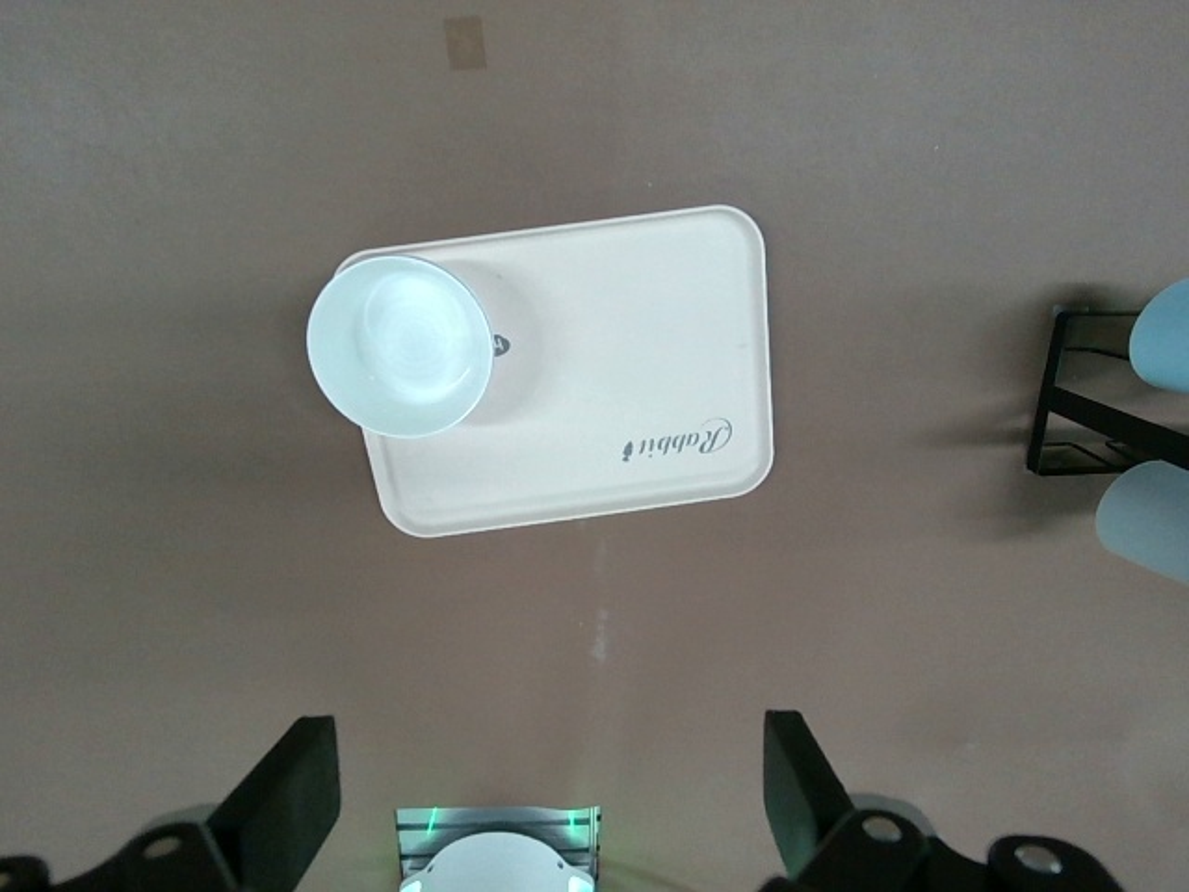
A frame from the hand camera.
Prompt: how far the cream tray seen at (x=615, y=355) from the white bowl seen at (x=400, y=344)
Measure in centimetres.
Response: About 15.5 cm

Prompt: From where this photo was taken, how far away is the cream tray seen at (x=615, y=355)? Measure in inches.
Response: About 21.0 in

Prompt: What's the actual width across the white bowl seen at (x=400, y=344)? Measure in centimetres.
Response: About 12.0 cm

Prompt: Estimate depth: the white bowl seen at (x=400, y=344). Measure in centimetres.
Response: About 50.6 cm

